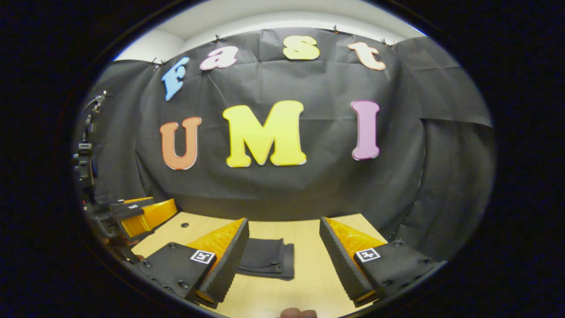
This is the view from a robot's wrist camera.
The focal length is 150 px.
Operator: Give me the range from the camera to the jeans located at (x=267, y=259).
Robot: 14.8 in
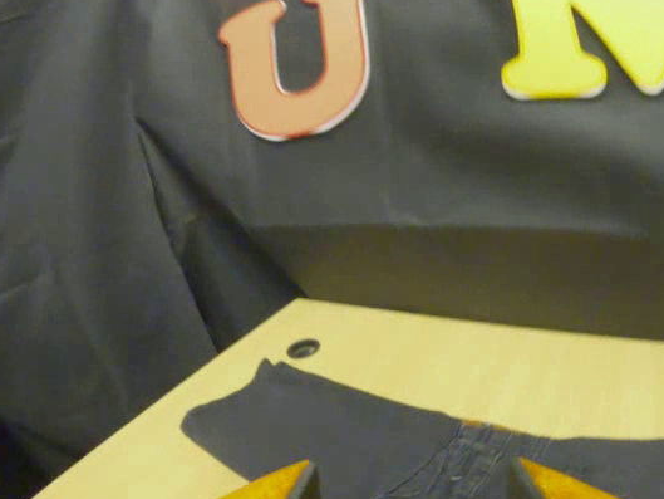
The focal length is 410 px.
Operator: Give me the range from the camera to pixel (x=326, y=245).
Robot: 25.6 in
